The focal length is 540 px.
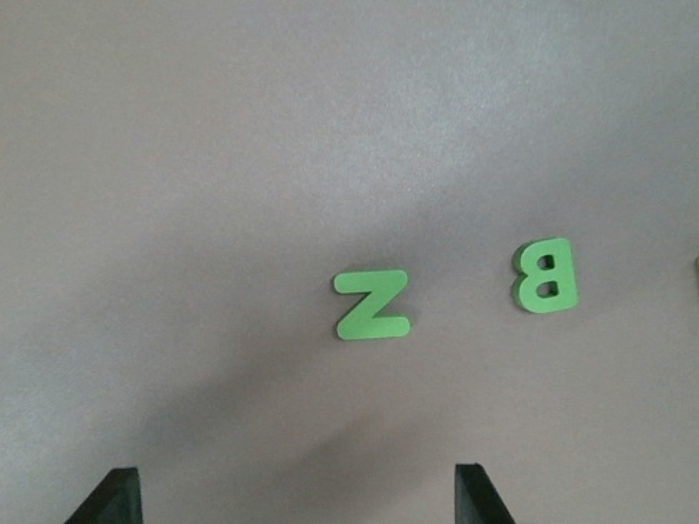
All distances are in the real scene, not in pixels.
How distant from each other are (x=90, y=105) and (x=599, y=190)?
223 mm

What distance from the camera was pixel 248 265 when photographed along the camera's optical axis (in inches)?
9.21

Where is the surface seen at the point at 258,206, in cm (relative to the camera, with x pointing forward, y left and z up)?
(23.2, 4.0, 2.4)

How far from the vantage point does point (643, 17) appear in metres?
0.231

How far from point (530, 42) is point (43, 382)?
26.1cm

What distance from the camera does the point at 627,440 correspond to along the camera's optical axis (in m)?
0.245

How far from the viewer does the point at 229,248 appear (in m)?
0.233

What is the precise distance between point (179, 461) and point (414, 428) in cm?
10.9

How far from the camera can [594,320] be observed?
0.240m

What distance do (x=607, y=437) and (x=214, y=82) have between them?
0.777 ft

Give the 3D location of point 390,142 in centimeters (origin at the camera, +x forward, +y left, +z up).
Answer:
(23.2, -1.8, 5.1)

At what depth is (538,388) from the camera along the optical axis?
24.2 centimetres

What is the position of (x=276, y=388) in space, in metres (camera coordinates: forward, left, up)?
(0.238, 0.033, -0.057)

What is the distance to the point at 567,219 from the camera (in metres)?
0.236

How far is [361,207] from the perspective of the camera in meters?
0.234

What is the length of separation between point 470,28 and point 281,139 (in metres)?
0.093

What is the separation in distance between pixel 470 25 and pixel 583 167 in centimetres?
7.8

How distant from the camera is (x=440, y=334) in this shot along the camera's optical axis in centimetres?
23.9
